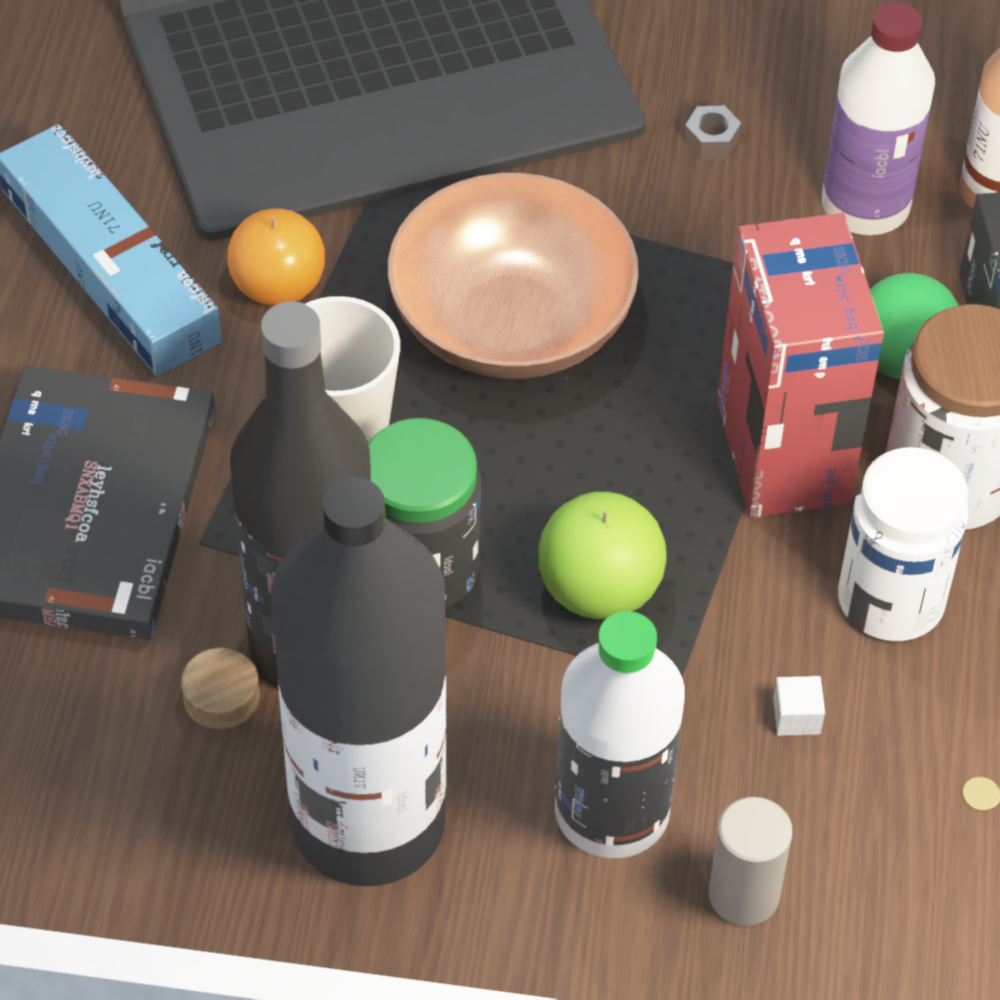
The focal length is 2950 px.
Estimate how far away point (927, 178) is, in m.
1.967
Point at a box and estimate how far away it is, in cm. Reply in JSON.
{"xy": [109, 250], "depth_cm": 187.4}
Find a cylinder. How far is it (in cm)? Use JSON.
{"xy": [749, 860], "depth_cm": 158.3}
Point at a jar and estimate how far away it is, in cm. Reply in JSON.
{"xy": [432, 494], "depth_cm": 167.7}
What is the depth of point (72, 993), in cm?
140.4
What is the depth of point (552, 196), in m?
1.900
